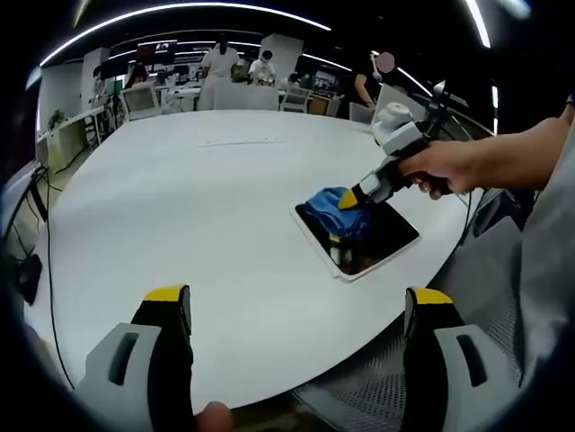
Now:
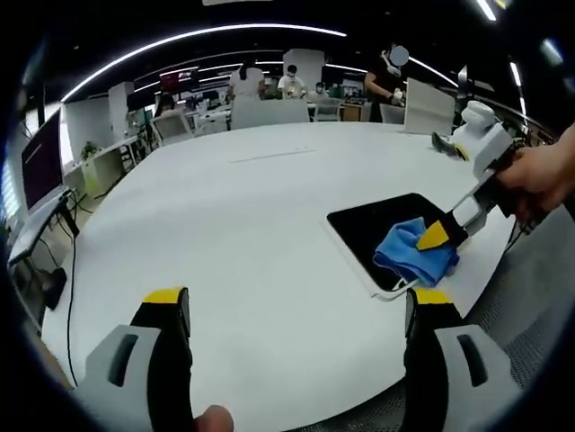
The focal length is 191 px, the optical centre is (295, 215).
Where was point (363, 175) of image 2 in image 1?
[327, 172]
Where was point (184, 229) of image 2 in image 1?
[160, 212]
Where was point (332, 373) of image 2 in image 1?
[310, 341]
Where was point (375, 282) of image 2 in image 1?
[338, 266]
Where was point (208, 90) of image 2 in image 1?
[180, 64]
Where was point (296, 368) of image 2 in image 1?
[280, 338]
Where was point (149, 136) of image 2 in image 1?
[115, 107]
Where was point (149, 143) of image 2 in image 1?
[114, 115]
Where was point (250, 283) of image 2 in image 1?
[231, 266]
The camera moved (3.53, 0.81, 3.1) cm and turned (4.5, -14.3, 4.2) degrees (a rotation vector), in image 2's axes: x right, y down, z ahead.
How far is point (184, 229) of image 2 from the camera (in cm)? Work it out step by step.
Same point in image 1: (160, 212)
Lens distortion: too large to triangulate
Estimated depth ≈ 30.5 cm
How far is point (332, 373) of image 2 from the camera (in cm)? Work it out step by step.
Same point in image 1: (310, 341)
Lens distortion: too large to triangulate
Estimated depth ≈ 12.4 cm
